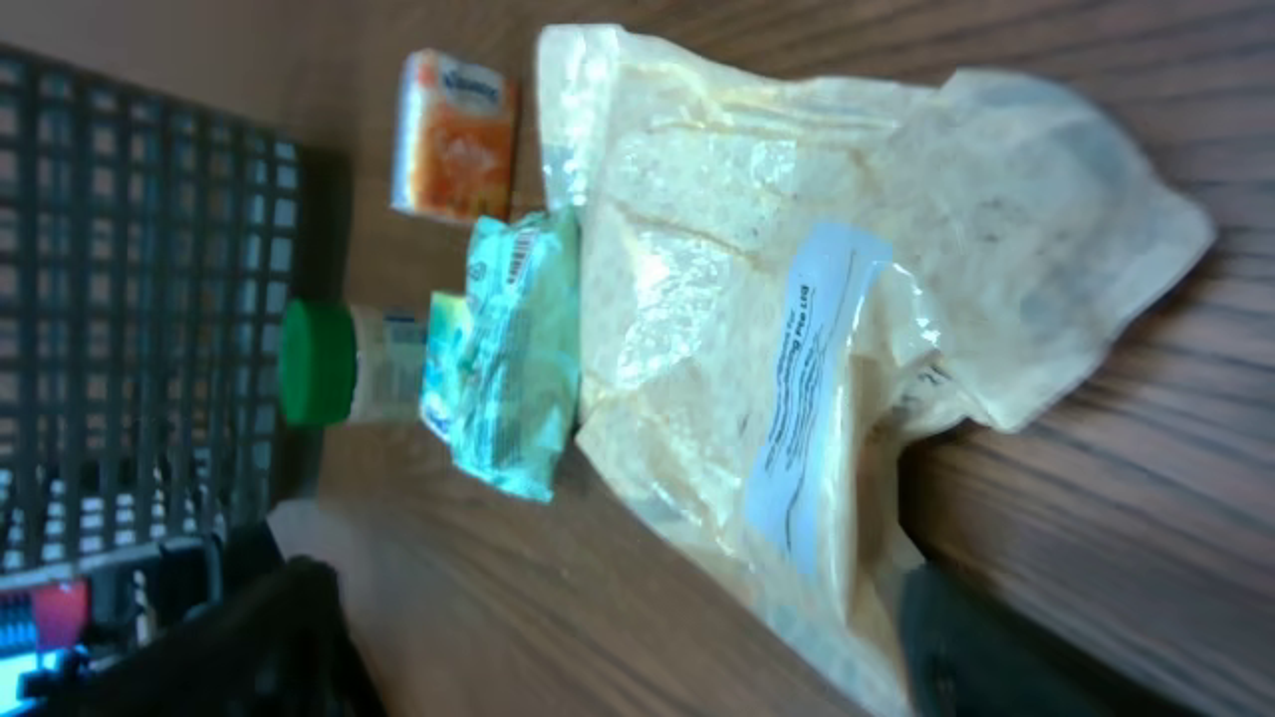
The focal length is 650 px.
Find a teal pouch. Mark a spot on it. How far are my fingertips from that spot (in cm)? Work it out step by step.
Where the fingertips would meet: pixel (630, 593), depth ≈ 9.5 cm
Teal pouch: pixel (503, 361), depth ≈ 26.3 cm
Forward = object depth − fingertip depth = 26.3 − 9.5 = 16.8 cm
Right of the fingertips ≈ -5.2 cm
Down from the fingertips ≈ -3.3 cm
Straight-line distance = √(forward² + right² + down²) = √(16.8² + (-5.2)² + (-3.3)²) = 17.9 cm
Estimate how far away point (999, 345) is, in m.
0.116
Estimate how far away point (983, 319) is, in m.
0.116
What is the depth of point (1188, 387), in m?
0.126
